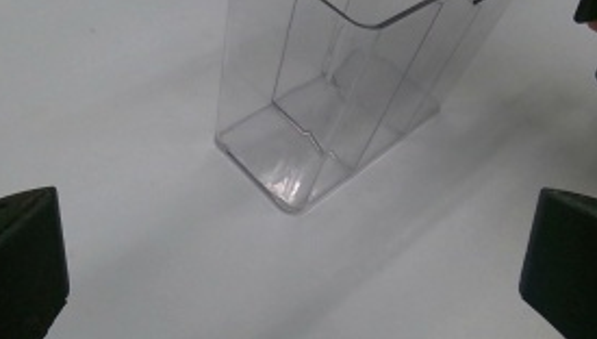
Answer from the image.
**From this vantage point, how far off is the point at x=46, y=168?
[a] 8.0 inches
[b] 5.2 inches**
a

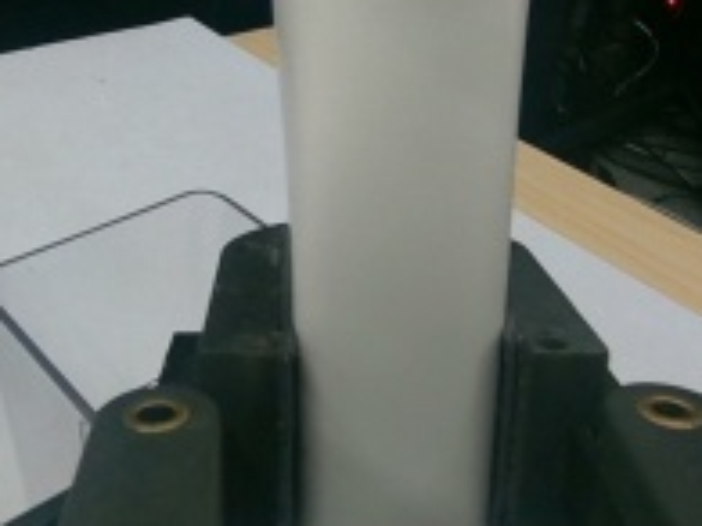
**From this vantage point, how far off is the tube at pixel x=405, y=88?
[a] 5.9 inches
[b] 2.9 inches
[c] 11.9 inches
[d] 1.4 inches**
b

